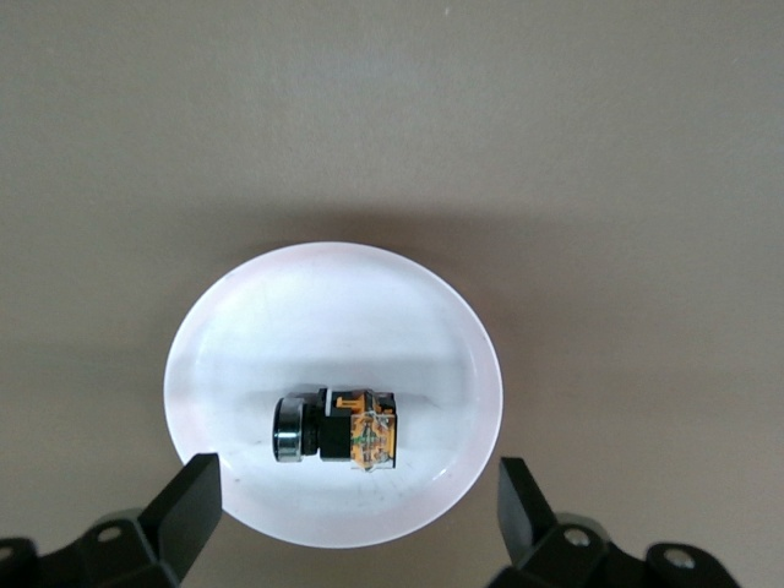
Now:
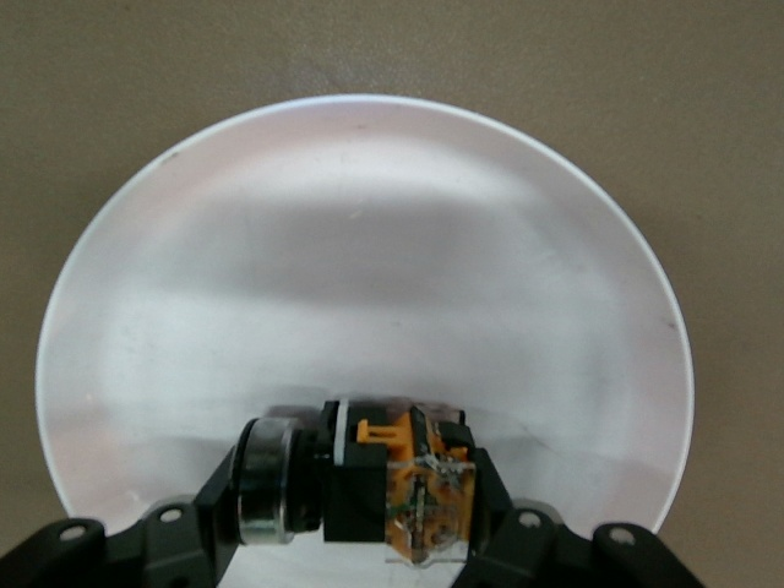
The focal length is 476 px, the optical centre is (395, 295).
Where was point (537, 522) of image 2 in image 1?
on the gripper
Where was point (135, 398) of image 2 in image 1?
[209, 395]
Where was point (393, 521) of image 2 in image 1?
[354, 446]
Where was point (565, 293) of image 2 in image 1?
[436, 325]
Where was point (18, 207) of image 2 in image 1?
[143, 297]
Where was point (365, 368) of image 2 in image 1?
[333, 371]
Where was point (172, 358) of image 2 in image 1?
[228, 372]
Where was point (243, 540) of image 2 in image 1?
[279, 460]
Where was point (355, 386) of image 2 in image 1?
[329, 381]
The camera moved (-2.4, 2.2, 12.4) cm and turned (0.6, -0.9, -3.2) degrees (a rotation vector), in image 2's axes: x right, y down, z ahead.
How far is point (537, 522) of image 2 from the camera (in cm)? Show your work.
In image 1: it moves with the camera, so can't triangulate
Depth by eye ≈ 11.0 cm
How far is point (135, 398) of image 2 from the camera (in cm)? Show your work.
In image 1: (209, 395)
Lens distortion: small
With the camera's turn undone = (209, 395) rotated by (-0.6, 0.9, 3.2) degrees = (212, 389)
Parallax in x = 212 - 135 = 77 px
Pixels from centre = 212 - 395 = -183 px
Depth = (focal length * move right - pixels from centre * move ahead) / parallax = (476 * (-2.4) - (-183) * 12.4) / 77 = (-1142.4 - (-2269.2)) / 77 = 1126.8 / 77 = 14.6 cm
